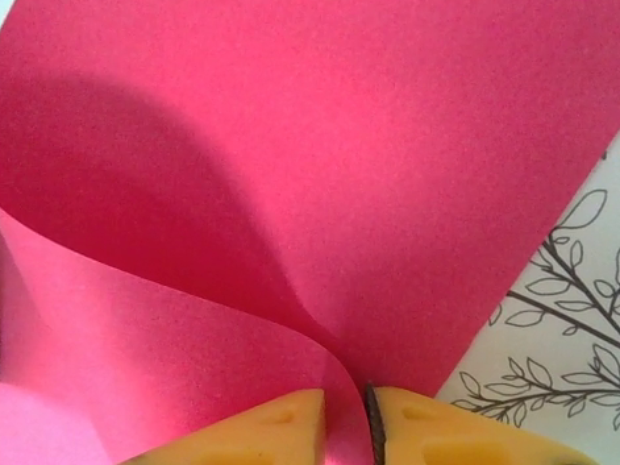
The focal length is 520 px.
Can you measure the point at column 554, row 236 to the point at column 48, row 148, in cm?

9.0 cm

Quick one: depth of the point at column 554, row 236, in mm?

76 mm

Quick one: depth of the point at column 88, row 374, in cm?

11.1 cm

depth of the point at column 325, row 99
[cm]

8.0 cm

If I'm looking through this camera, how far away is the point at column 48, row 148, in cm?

9.8 cm

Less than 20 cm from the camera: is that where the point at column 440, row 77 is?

Yes

